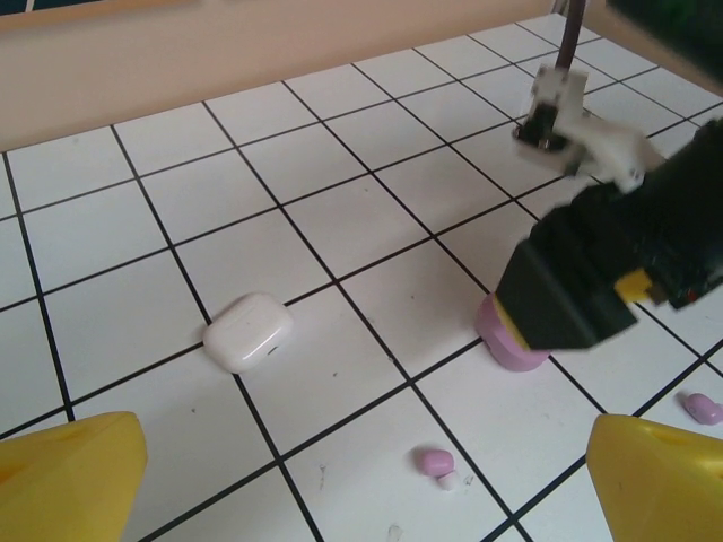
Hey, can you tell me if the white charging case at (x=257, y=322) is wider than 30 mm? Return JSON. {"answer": true}
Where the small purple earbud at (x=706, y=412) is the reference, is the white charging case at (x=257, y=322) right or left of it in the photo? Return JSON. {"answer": "left"}
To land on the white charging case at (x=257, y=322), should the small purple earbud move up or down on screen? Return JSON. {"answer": "up"}
